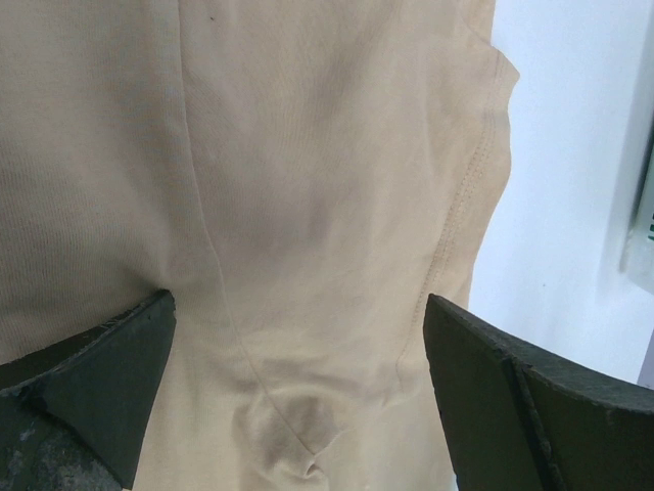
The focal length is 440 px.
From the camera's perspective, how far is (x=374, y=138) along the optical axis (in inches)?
7.15

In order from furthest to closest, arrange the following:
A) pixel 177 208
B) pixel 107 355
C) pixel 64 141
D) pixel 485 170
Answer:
pixel 485 170, pixel 177 208, pixel 64 141, pixel 107 355

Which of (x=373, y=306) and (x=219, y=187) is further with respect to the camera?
(x=373, y=306)

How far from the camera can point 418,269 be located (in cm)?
22.9

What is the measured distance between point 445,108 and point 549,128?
10.8 cm

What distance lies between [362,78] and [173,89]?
0.242 ft

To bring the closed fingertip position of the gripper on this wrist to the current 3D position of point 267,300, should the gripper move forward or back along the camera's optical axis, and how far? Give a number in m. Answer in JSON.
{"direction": "forward", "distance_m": 0.021}

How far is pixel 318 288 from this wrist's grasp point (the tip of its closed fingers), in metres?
0.04

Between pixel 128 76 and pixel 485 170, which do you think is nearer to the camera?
pixel 128 76

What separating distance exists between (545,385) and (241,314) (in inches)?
4.37

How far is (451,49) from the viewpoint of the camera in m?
0.20

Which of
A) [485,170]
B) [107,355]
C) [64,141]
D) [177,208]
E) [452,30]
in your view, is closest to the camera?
[107,355]

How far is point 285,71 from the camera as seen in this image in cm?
15.1

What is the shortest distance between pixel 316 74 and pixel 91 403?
0.413 ft

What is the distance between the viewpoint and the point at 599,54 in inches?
11.55

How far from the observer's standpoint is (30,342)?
0.401 ft

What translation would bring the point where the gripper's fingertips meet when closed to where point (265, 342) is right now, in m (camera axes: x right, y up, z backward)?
(-0.014, -0.020, -0.027)

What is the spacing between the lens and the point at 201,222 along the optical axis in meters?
0.14

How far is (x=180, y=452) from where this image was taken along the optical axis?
0.17m

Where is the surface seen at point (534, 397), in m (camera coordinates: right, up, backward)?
(0.037, -0.027, -0.081)

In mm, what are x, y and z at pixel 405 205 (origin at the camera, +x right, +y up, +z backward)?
(36, 19, -206)

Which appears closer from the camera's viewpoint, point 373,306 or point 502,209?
point 373,306

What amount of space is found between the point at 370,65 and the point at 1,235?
0.445 ft

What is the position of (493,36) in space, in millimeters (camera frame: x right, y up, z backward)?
(81, 102, -221)

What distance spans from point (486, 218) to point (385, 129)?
9.7cm

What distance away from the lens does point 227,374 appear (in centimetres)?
17.0

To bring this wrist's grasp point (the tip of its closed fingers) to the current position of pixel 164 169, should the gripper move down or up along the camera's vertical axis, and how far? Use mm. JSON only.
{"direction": "up", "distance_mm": 42}
